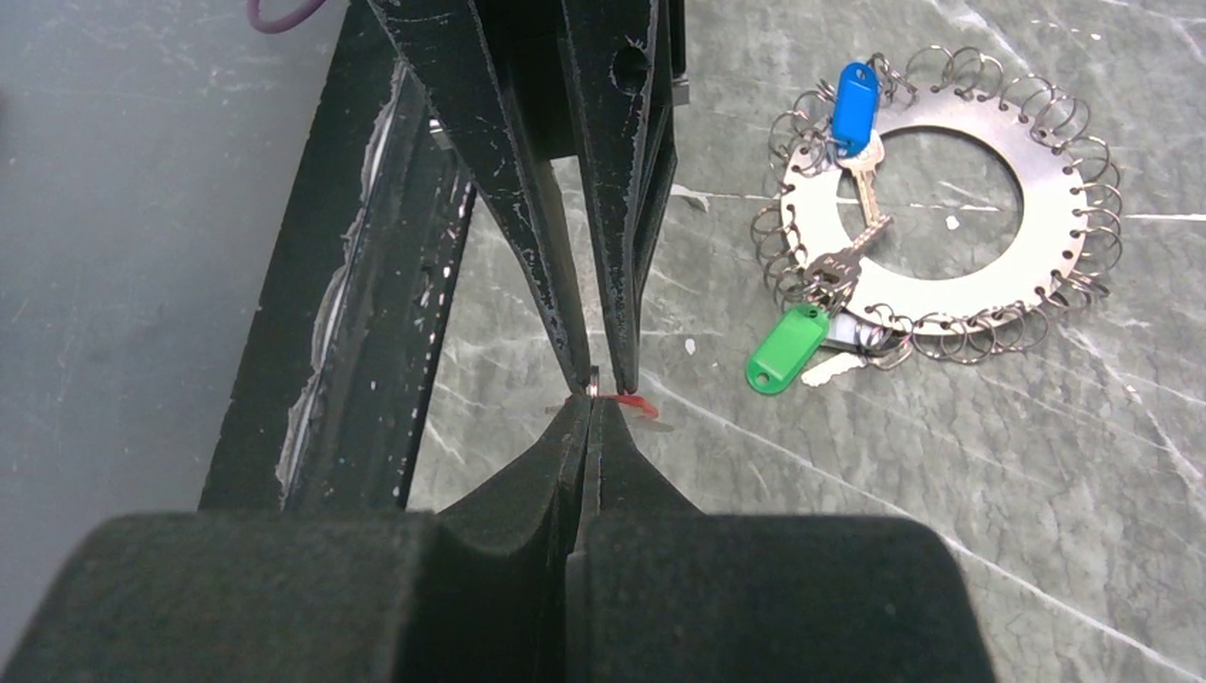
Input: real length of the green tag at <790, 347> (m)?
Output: 0.050 m end to end.
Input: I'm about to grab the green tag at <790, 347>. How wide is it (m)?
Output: My estimate is 0.021 m.
